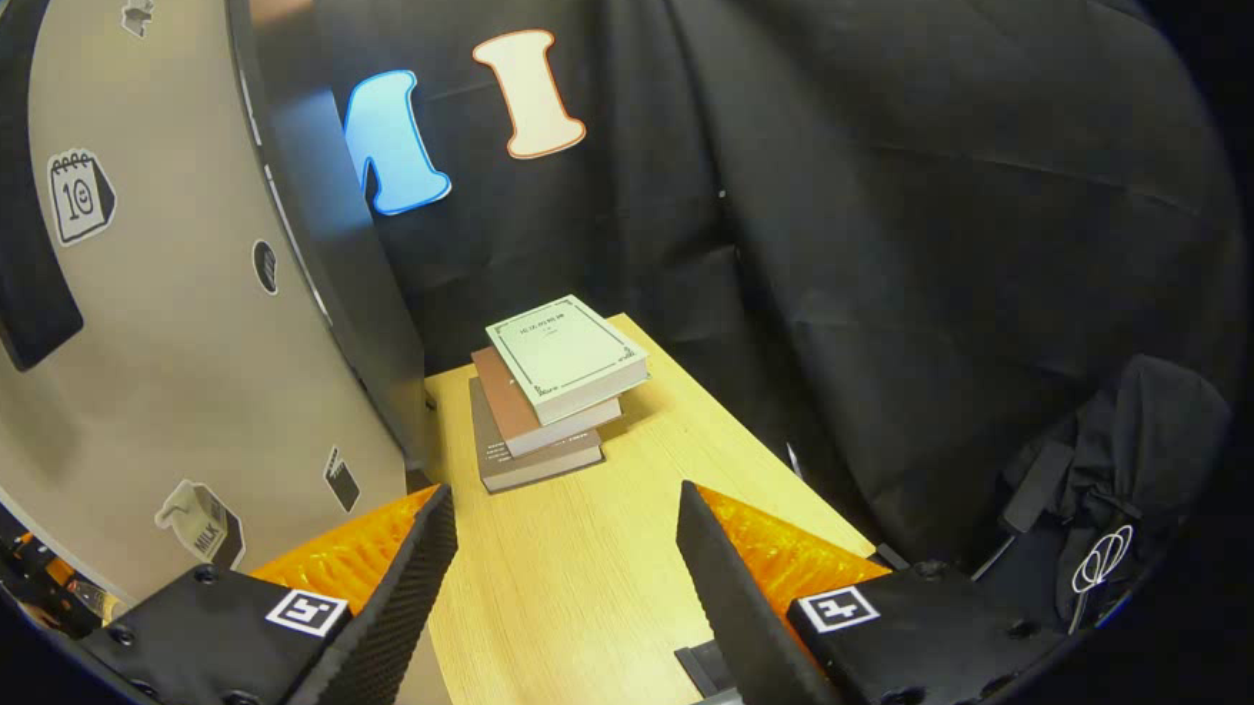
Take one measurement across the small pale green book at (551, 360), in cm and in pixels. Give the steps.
Real span ~ 13.1 cm
Opposite edges: (513, 377), (617, 332)
Span in the image = sqrt((617 - 513)**2 + (377 - 332)**2) = 113 px
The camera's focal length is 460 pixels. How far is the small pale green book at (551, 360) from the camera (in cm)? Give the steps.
Depth = focal length * real span / span in the image = 460 * 13.1 / 113 = 53.3 cm
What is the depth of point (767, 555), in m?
0.089
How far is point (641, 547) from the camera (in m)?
0.363
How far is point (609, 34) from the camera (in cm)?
66.5
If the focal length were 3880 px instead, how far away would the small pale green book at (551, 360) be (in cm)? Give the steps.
Depth = focal length * real span / span in the image = 3880 * 13.1 / 113 = 449.8 cm
